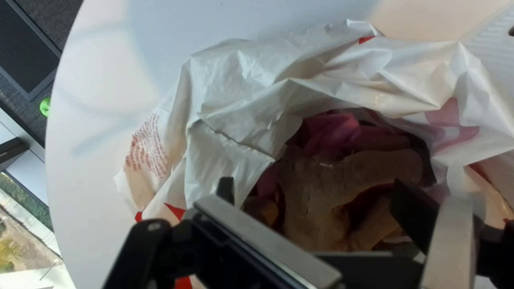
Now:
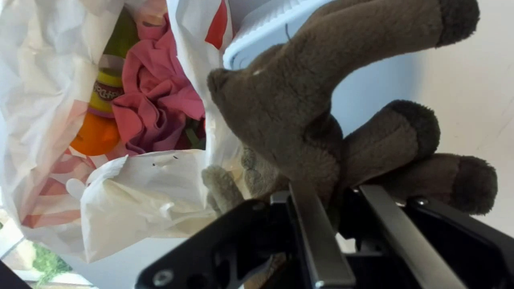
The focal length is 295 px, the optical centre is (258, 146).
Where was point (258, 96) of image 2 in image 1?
moved
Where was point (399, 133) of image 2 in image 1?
moved
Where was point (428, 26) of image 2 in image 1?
moved
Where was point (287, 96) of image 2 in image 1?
moved
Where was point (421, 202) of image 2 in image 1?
on the gripper
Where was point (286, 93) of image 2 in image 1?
moved
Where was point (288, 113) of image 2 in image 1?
moved
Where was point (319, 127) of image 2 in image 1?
moved
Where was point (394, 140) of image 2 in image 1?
moved
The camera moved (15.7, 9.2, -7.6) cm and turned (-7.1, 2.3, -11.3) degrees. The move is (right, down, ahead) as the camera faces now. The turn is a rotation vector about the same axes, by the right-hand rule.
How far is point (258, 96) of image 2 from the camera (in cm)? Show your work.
Match in image 1: it moved, so can't triangulate
Depth by eye ~ 12.3 cm
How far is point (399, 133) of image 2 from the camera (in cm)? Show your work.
Match in image 1: it moved, so can't triangulate
Depth by eye ~ 12.7 cm
